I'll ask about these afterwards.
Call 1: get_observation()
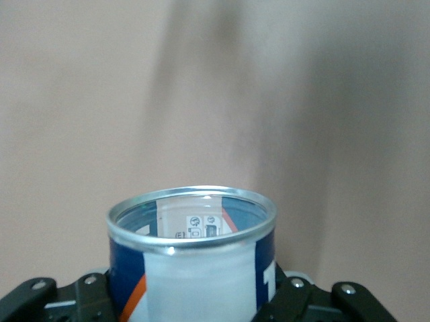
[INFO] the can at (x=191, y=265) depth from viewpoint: 0.08 metres
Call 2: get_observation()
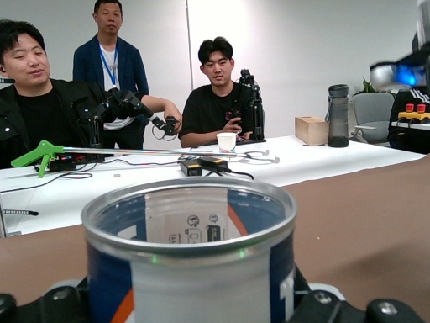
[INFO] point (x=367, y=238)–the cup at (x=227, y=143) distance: 0.74 metres
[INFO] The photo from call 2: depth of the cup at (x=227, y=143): 1.21 metres
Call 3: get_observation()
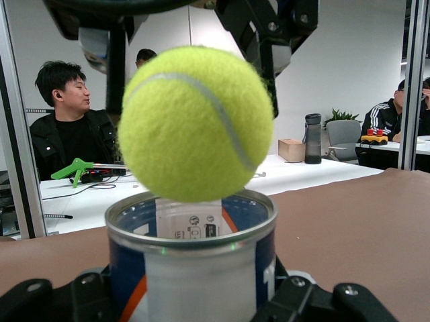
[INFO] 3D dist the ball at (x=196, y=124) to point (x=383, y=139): 2.05 metres
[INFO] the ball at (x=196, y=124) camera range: 0.08 metres
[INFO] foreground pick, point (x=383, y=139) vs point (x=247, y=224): Point (x=247, y=224)
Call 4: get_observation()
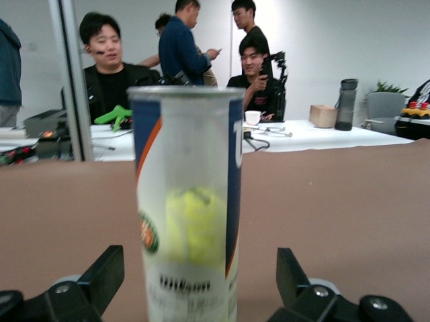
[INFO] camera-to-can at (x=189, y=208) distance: 0.16 metres
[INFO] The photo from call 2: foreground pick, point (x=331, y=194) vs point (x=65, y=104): Point (x=331, y=194)
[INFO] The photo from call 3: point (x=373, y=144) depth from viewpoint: 1.78 metres
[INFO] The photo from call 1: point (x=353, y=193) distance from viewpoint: 0.30 metres
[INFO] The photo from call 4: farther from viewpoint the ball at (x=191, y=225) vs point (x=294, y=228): Point (x=294, y=228)
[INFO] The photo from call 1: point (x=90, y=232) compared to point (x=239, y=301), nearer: Point (x=239, y=301)
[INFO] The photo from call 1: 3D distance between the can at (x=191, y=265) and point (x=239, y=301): 0.02 metres
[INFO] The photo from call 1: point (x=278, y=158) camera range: 0.32 metres
